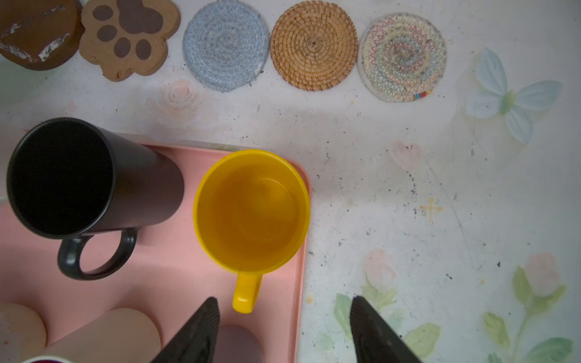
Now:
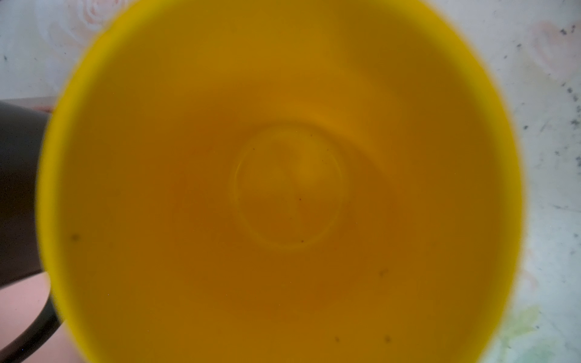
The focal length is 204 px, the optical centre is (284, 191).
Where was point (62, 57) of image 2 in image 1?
[150, 115]
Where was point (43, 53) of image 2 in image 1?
[139, 111]
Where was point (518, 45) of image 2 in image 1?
[386, 150]
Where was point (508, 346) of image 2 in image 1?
[380, 312]
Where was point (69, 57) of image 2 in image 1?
[154, 116]
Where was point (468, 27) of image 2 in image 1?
[363, 138]
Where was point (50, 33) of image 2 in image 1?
[146, 102]
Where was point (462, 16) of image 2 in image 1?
[361, 132]
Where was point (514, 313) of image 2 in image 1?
[383, 292]
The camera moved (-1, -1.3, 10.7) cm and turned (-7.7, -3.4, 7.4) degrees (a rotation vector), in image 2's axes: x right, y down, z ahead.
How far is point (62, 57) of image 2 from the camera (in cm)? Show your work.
In image 1: (150, 115)
Lens distortion: small, but non-square pixels can throw off triangulation
Depth by eye ≈ 13.9 cm
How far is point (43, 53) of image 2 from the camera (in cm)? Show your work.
In image 1: (139, 111)
Lens distortion: small, but non-square pixels can throw off triangulation
Depth by eye ≈ 14.0 cm
